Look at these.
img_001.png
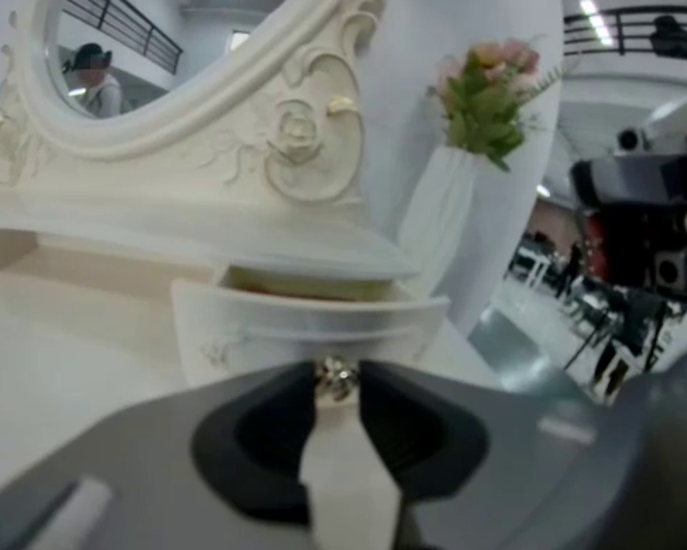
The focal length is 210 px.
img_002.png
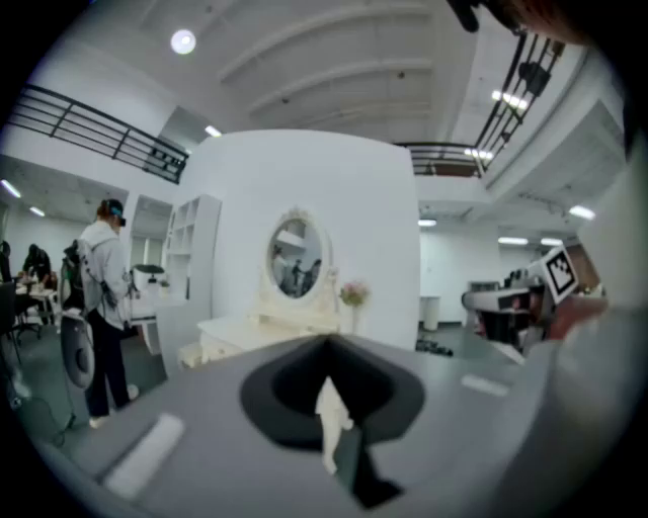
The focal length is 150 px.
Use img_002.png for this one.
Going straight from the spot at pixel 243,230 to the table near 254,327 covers 876 millimetres.
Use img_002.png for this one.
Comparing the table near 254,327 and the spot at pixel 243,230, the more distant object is the spot at pixel 243,230.
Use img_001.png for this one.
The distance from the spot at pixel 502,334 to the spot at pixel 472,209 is 2680 millimetres.
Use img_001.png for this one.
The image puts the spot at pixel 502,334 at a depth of 2259 millimetres.
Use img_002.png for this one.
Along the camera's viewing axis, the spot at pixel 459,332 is 2330 millimetres out.
